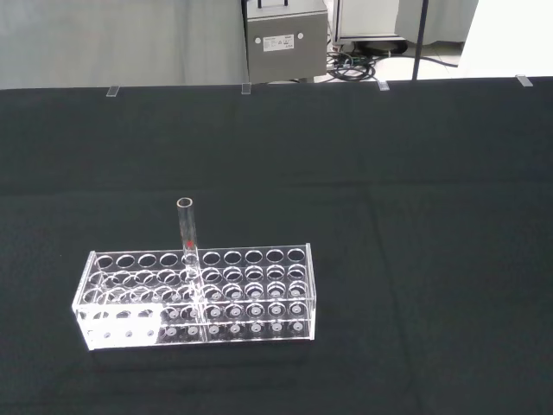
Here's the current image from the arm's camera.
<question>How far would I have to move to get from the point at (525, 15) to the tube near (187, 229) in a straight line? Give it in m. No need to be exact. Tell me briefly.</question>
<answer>I get 1.57 metres.</answer>
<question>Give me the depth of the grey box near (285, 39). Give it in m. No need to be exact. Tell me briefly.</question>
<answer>1.88 metres.</answer>
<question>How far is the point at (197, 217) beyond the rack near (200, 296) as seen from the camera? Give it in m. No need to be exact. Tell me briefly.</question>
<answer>Around 0.18 metres deeper.</answer>
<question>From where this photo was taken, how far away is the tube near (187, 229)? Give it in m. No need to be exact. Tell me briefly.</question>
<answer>I'd estimate 0.56 metres.</answer>
